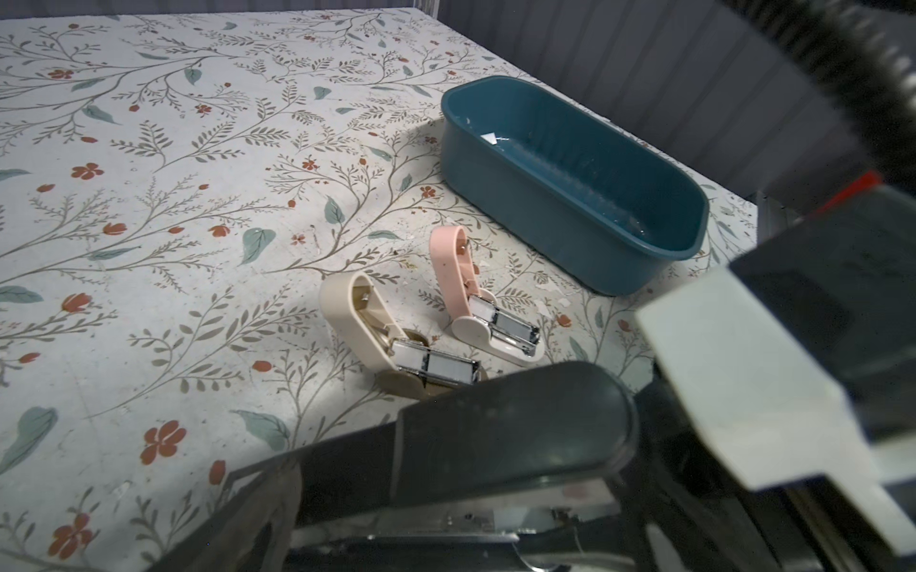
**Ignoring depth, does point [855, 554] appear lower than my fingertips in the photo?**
yes

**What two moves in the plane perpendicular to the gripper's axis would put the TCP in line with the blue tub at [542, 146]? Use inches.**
right: 4.0 / up: 2.2

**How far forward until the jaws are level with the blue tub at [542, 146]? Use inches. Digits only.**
13.4

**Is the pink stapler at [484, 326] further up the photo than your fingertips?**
yes

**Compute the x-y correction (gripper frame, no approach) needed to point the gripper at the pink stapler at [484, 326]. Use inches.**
right: 0.7 / down: 1.0

